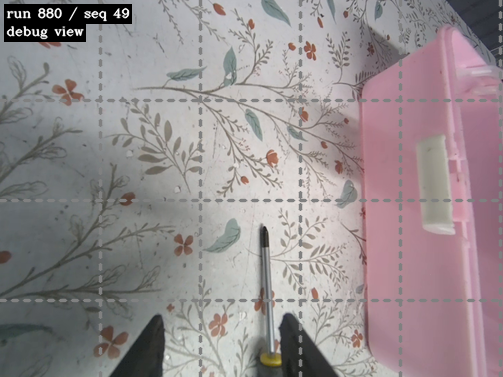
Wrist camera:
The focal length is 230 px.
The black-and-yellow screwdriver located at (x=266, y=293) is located 68mm from the end effector's fingertips.
